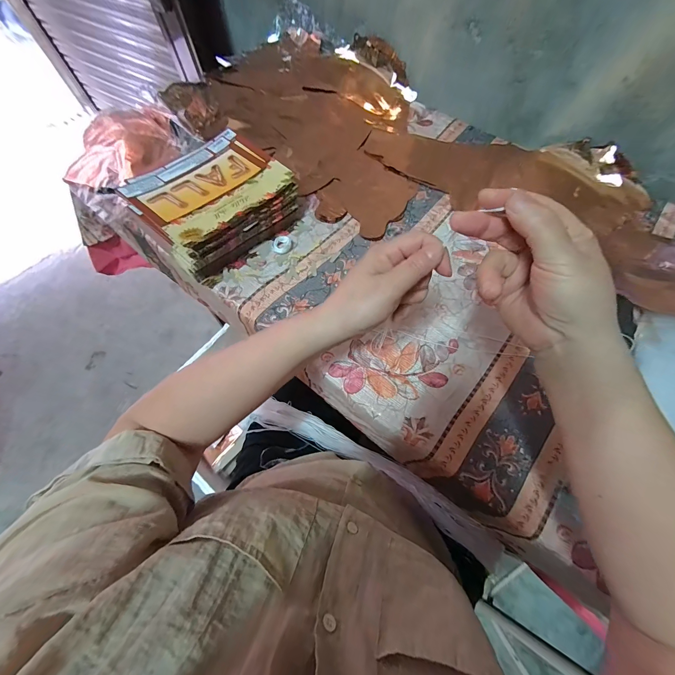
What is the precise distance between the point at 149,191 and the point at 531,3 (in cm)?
62.5

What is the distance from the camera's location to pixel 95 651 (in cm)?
14.8

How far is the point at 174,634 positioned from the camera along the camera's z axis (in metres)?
0.160

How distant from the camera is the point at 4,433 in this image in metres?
1.079

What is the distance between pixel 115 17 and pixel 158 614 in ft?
5.934

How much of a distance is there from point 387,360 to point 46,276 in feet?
5.194

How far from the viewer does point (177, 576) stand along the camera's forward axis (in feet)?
0.599

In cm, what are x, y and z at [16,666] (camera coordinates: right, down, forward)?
(-13.6, 14.0, 12.8)

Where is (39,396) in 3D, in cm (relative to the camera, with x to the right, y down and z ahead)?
(-110.7, 22.0, 112.6)

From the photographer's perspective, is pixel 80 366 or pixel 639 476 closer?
pixel 639 476

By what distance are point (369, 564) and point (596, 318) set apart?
0.814ft

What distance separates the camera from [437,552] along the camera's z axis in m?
0.385

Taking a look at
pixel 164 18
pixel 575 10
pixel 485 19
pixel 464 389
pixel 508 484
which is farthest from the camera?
pixel 164 18

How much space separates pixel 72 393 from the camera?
1.127m

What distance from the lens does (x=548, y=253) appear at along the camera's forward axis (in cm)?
19.0

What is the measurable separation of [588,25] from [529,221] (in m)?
0.493

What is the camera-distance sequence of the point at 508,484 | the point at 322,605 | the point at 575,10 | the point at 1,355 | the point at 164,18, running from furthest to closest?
the point at 1,355, the point at 164,18, the point at 575,10, the point at 508,484, the point at 322,605

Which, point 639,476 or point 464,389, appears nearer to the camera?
point 639,476

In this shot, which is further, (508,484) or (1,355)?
(1,355)

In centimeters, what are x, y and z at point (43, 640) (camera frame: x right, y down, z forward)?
(-13.4, 13.8, 13.8)

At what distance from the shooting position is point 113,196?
504 mm

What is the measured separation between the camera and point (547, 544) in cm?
30.6

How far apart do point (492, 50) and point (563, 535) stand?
0.713m
